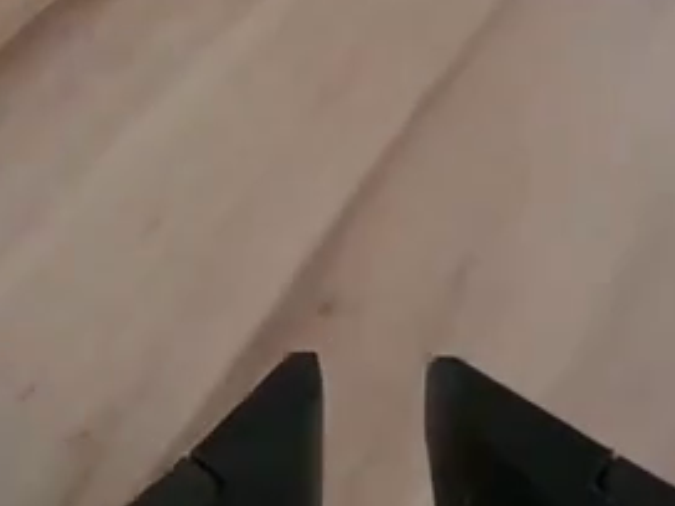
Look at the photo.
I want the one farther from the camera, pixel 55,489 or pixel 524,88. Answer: pixel 524,88
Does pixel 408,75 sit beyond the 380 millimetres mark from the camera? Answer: no
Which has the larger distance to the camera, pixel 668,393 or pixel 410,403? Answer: pixel 668,393
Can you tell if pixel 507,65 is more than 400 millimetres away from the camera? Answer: no
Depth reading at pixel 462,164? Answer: roughly 213 millimetres
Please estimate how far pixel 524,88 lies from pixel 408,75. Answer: roughly 38 millimetres
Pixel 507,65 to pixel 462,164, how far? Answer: roughly 41 millimetres
